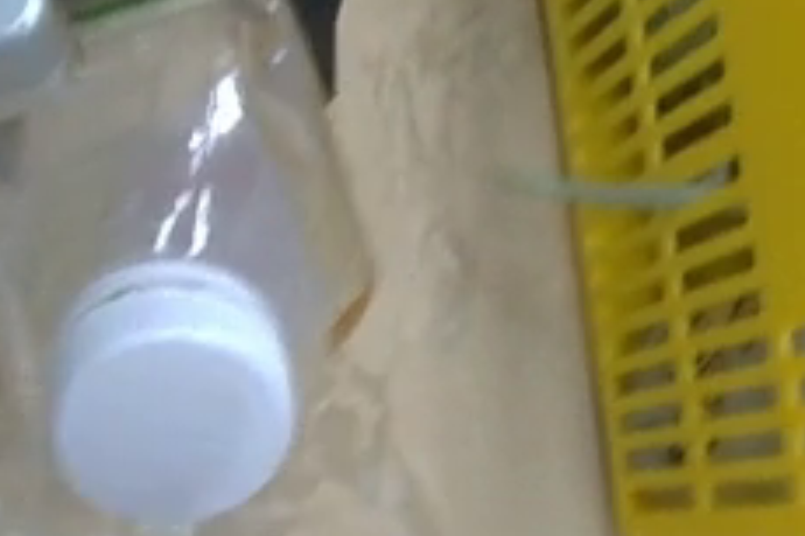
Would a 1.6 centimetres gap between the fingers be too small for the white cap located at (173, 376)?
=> Yep.
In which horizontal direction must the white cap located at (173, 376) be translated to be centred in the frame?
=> Right.
